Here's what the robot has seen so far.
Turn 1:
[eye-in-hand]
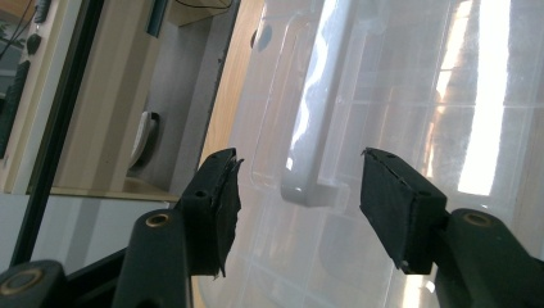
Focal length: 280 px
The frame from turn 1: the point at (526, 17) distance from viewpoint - 0.25 m
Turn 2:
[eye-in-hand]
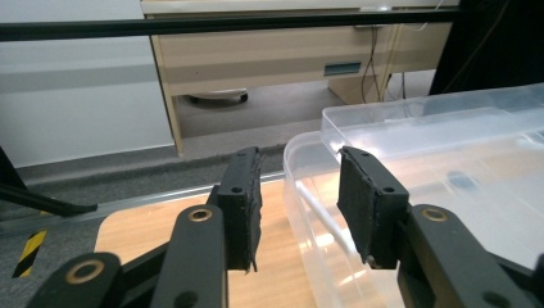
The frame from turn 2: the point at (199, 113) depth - 1.74 m
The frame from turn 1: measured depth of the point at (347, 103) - 0.35 m
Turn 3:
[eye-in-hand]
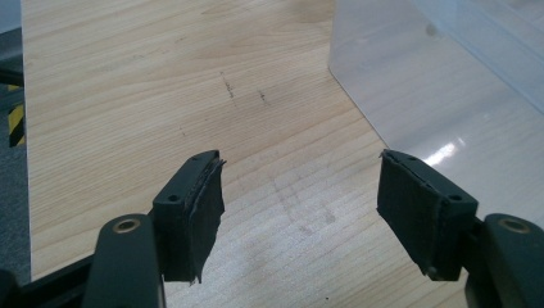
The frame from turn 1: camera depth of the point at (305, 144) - 0.11 m
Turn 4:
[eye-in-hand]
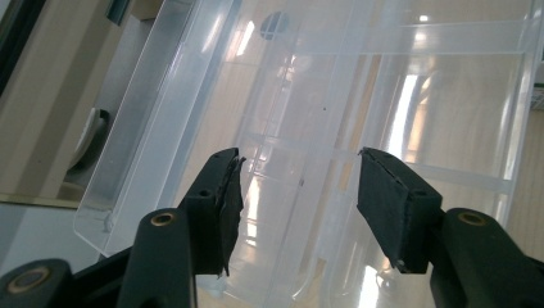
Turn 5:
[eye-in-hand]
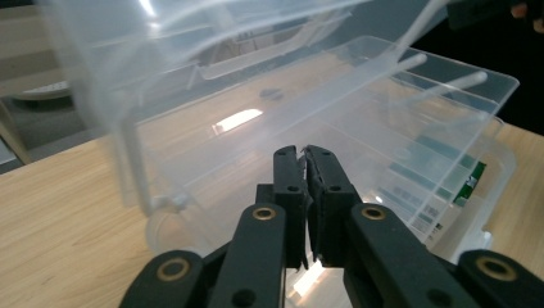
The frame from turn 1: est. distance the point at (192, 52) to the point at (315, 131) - 1.82 m
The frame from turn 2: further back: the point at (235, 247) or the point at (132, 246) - The point at (132, 246)
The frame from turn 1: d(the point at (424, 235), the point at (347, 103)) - 0.30 m
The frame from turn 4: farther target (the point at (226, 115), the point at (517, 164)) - The point at (226, 115)
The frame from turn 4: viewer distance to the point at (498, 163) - 0.24 m
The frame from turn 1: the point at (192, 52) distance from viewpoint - 1.74 m
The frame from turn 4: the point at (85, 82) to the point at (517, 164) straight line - 1.33 m
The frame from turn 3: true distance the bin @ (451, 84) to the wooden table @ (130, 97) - 0.21 m
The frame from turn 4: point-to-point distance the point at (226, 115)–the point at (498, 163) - 0.32 m
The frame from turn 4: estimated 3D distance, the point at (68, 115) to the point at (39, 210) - 0.38 m
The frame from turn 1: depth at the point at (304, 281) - 0.34 m
